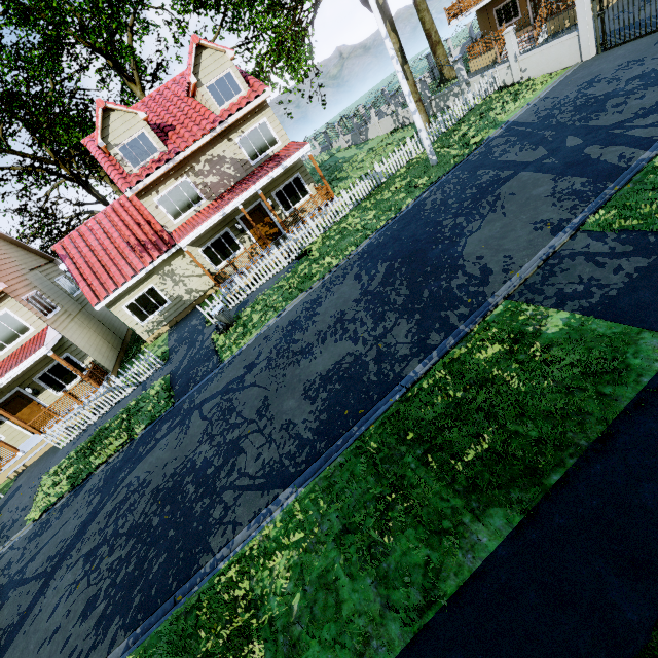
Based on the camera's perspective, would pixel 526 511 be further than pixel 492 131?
No

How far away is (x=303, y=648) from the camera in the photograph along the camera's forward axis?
4129 mm

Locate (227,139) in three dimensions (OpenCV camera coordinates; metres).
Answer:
(-5.05, -9.45, 16.39)

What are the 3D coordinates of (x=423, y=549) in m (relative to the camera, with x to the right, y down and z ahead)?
(1.20, 2.81, 4.20)

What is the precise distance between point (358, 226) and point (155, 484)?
1172 centimetres

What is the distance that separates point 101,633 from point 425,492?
21.9 feet

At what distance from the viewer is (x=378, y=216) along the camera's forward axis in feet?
45.3

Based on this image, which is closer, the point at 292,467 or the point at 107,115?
the point at 292,467

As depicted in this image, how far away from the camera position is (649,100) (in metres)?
9.20

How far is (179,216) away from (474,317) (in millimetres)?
15356

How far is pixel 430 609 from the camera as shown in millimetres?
3723

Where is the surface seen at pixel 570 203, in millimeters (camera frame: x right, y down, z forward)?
(5737, -2997, 7828)

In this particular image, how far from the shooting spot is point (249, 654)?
14.5ft

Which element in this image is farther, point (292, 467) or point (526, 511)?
point (292, 467)

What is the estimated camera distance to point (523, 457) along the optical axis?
14.2ft

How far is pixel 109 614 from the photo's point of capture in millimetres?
6352

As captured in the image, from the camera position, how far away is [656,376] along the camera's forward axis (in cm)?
416

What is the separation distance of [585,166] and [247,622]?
12186 mm

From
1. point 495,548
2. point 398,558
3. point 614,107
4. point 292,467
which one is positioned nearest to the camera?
point 495,548

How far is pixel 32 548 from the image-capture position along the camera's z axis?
32.0 feet

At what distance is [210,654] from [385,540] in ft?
10.1

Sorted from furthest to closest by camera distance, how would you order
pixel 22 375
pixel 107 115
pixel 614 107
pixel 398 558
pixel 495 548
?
pixel 22 375
pixel 107 115
pixel 614 107
pixel 398 558
pixel 495 548

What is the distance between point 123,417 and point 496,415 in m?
13.2
